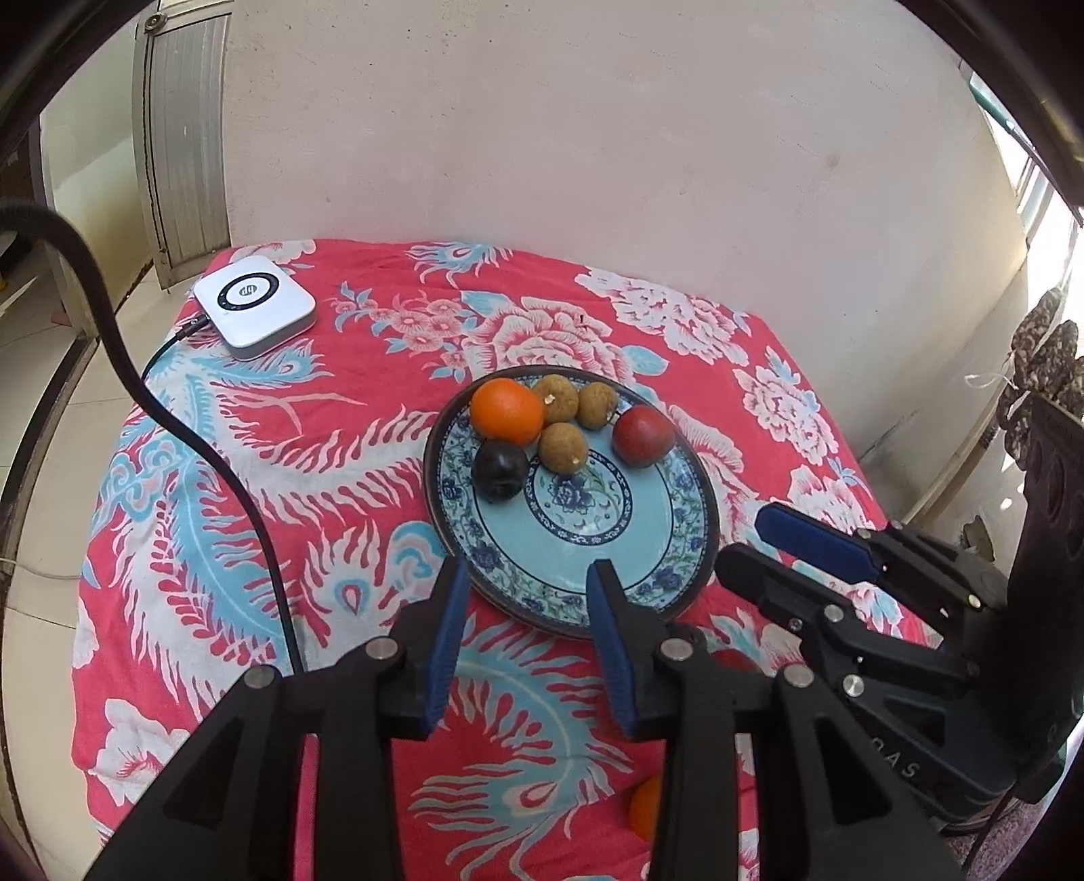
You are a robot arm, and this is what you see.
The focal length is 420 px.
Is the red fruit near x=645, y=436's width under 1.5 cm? no
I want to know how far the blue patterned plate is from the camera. 17.6 cm
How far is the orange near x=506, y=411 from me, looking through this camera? 17.9 cm
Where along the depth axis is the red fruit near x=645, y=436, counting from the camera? 20.1 cm
